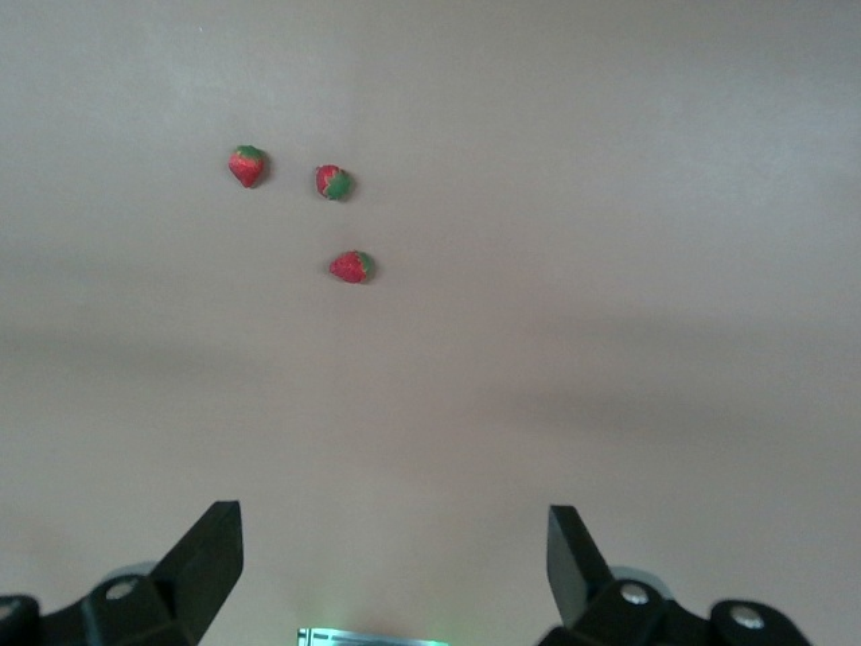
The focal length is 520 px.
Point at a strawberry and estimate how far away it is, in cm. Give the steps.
Location: (246, 164)
Endpoints: (238, 178), (256, 148)
Span in pixels = √((256 − 238)² + (178 − 148)²) = 35 px
Physical span ≈ 3.4 cm
Depth = focal length × physical span / span in pixels = 520 × 3.4 / 35 = 50.5 cm
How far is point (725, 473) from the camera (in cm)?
59.7
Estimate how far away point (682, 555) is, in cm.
62.7
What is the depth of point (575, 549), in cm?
12.2
